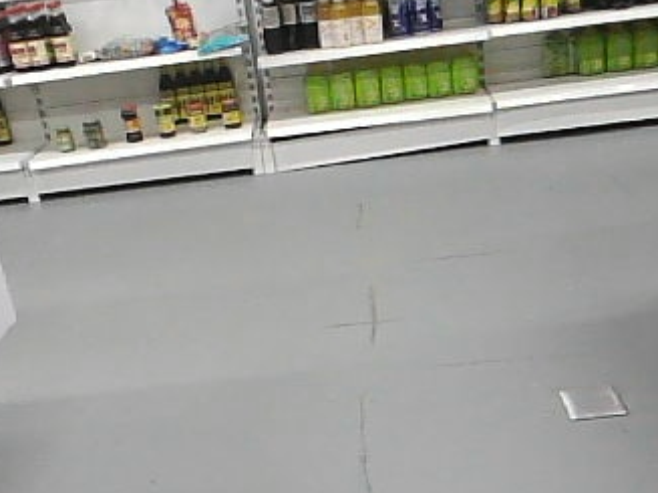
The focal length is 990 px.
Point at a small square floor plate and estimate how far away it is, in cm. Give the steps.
Pixel: (596, 401)
Edges: (564, 405), (623, 400)
Apparent size = sqrt((623 - 564)**2 + (405 - 400)**2) = 59 px
Actual size ~ 11.5 cm
Depth = focal length * actual size / apparent size = 990 * 11.5 / 59 = 193.0 cm
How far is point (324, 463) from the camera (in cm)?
194.5
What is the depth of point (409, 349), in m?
2.35
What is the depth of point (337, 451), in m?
1.98
